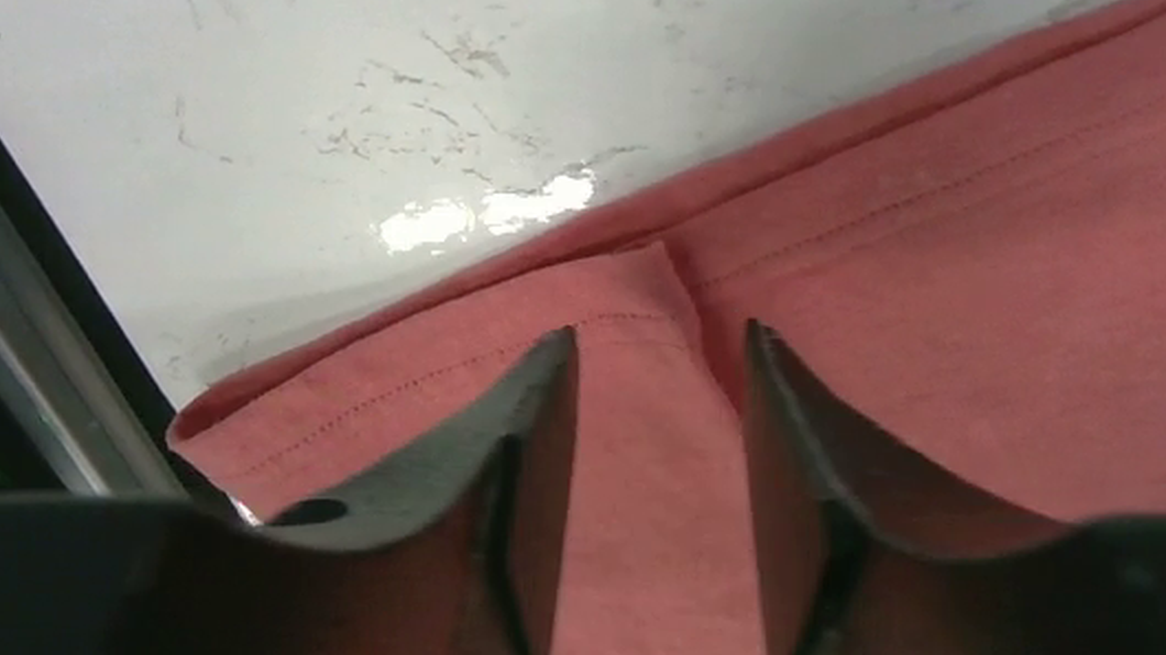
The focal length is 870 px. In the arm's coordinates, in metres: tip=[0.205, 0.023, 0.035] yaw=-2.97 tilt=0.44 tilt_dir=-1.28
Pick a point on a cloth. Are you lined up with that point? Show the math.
Cloth: pixel (1063, 258)
Spot straight below the gripper: (662, 283)
Gap right in the picture ≈ 0.077 m
Gap up in the picture ≈ 0.008 m
Picture right, in the arm's axes = (cos(yaw), sin(yaw)) = (cos(-2.97), sin(-2.97)) = (-0.985, -0.171)
Picture up, in the arm's axes = (-sin(yaw), cos(yaw)) = (0.171, -0.985)
Move = gap right · picture right + gap up · picture up = 0.077 · (-0.985, -0.171) + 0.008 · (0.171, -0.985) = (-0.074, -0.021) m
Target = tip + move = (0.205, 0.023) + (-0.074, -0.021) = (0.131, 0.002) m
Length of the move = √((-0.074)² + (-0.021)²) = 0.077 m
Lined up (within 0.02 m)? 0.077 ≥ 0.02, so no
